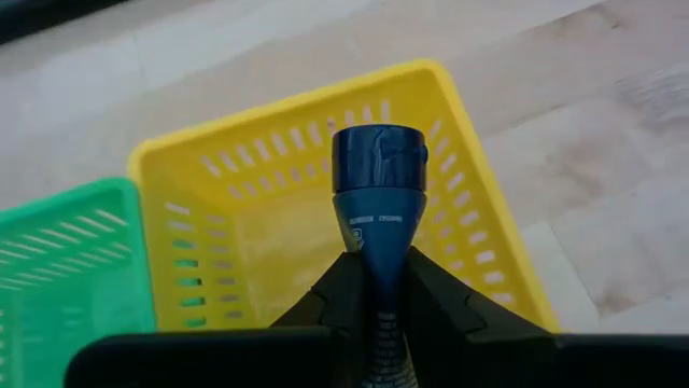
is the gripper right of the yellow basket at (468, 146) no
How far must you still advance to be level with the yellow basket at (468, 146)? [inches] ~0.5 in
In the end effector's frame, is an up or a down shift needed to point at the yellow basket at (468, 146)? up
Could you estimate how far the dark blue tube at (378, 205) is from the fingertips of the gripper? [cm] ~2.8 cm
